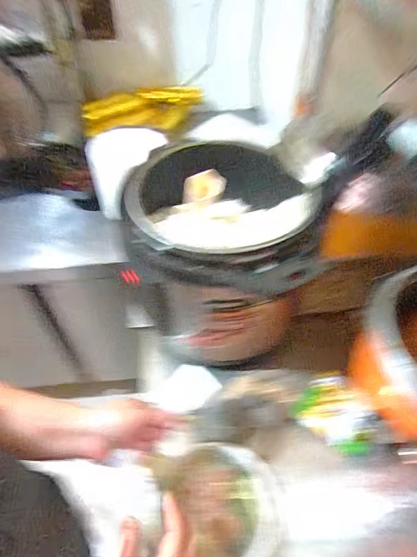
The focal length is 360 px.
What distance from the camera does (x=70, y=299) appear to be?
94.1 centimetres

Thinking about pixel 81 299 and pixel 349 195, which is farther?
pixel 81 299

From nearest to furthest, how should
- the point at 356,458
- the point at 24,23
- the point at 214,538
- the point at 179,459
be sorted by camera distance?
1. the point at 214,538
2. the point at 179,459
3. the point at 356,458
4. the point at 24,23

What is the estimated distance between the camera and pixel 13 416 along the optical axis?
1.369ft

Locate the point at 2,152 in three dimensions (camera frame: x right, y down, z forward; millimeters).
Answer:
(-568, -346, 1002)

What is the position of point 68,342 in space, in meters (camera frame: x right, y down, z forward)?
(-0.420, 0.193, 1.087)

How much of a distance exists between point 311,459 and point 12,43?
1.156 m

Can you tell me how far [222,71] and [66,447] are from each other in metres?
1.511

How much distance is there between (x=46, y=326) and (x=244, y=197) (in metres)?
0.738

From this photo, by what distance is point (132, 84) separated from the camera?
123.5 centimetres

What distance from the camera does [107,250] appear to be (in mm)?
886

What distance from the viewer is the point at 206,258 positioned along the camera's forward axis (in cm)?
50.0

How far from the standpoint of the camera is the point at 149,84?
1.237 meters

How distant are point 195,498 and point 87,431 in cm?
19.2

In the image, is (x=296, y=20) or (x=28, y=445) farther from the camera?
(x=296, y=20)

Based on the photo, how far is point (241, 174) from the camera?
622 mm

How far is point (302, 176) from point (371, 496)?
518 mm

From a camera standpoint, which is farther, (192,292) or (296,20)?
(296,20)

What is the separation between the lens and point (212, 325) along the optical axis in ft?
1.903

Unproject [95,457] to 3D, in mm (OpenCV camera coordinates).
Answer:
(-140, 221, 449)

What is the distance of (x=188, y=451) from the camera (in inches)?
21.99

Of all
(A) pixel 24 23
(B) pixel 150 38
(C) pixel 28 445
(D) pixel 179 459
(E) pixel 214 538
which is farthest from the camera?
(B) pixel 150 38

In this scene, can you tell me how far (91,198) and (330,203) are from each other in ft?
2.110
